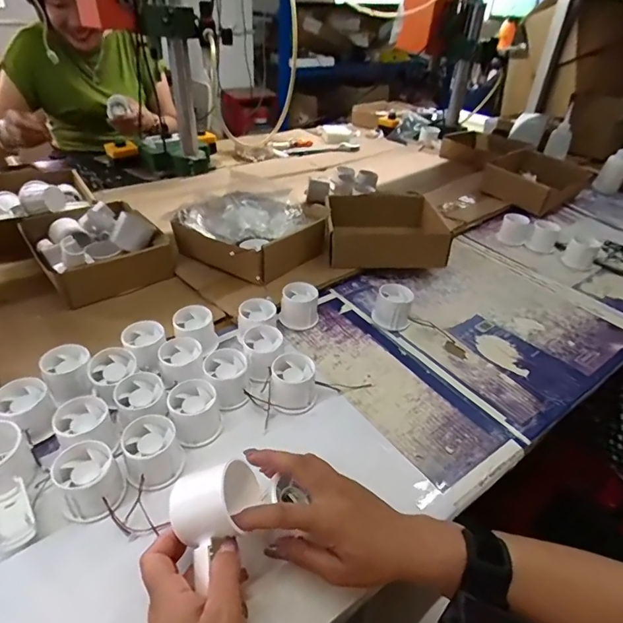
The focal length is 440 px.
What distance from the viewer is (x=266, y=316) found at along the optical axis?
0.604 m

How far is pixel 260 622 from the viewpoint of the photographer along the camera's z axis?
1.174ft

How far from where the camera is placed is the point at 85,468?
40.9 cm

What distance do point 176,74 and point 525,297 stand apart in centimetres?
89.2

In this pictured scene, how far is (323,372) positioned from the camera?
1.881 feet

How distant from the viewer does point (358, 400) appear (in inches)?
21.31

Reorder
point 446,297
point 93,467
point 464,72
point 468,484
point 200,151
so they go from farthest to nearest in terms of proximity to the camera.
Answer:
point 464,72
point 200,151
point 446,297
point 468,484
point 93,467

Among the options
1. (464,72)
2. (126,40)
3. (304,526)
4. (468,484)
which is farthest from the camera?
(464,72)

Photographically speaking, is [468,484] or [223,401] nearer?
[468,484]

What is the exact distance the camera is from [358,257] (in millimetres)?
757

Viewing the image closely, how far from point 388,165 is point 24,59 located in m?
1.046

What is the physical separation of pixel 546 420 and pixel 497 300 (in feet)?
0.852

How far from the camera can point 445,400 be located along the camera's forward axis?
550mm

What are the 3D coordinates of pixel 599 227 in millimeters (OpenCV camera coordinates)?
(649, -190, 983)

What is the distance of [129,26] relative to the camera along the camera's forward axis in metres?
0.939

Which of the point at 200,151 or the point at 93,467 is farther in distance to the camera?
the point at 200,151

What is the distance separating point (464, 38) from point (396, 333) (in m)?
1.212

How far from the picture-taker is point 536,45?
1803 millimetres

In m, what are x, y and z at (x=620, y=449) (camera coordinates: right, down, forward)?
(0.533, 0.237, 0.753)

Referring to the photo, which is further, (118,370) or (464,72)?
(464,72)

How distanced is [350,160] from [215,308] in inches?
34.41

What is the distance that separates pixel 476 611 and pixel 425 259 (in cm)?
54.0

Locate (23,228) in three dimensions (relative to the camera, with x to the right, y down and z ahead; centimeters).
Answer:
(-48.2, -13.9, 73.0)
